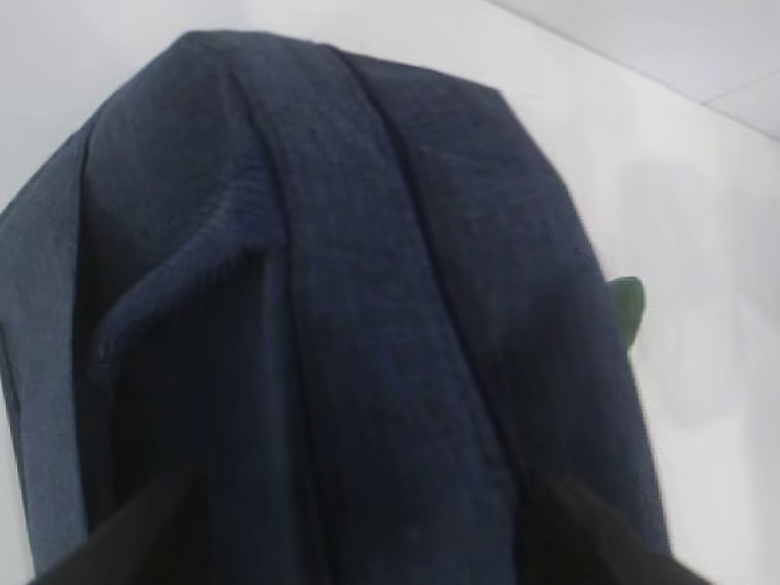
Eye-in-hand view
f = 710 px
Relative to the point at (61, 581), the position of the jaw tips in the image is higher.
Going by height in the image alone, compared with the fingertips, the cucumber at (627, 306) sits higher.
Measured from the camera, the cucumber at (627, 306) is 455 millimetres away.
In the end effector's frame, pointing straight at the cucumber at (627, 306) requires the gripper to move down.
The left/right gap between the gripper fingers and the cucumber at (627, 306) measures 173 millimetres right.
